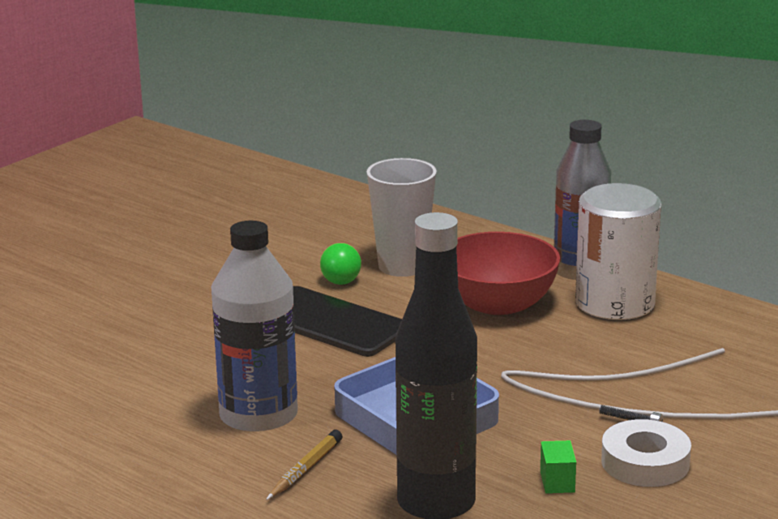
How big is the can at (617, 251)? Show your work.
Real span ≈ 12.6 cm
Opposite edges: (615, 321), (620, 184)
Span in pixels = √((620 − 615)² + (321 − 184)²) = 137 px
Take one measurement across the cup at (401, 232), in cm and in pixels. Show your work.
Real span ≈ 11.5 cm
Opposite edges: (401, 158), (401, 276)
Span in pixels = 276 − 158 = 118 px
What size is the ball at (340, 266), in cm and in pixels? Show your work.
Real span ≈ 3.9 cm
Opposite edges: (340, 243), (340, 284)
Span in pixels = 284 − 243 = 41 px
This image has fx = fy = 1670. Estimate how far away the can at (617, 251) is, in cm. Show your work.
Distance = focal length × real span / span in pixels = 1670 × 12.6 / 137 = 153.6 cm
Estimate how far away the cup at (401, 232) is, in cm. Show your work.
Distance = focal length × real span / span in pixels = 1670 × 11.5 / 118 = 162.8 cm
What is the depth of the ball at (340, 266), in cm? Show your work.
Distance = focal length × real span / span in pixels = 1670 × 3.9 / 41 = 158.9 cm
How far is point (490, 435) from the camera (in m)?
1.359
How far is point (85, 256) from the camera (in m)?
1.680
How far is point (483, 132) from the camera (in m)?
4.349
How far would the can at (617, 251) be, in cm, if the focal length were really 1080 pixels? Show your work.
Distance = focal length × real span / span in pixels = 1080 × 12.6 / 137 = 99.3 cm
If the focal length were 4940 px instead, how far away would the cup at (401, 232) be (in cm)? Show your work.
Distance = focal length × real span / span in pixels = 4940 × 11.5 / 118 = 481.4 cm
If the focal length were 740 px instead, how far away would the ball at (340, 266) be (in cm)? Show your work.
Distance = focal length × real span / span in pixels = 740 × 3.9 / 41 = 70.4 cm
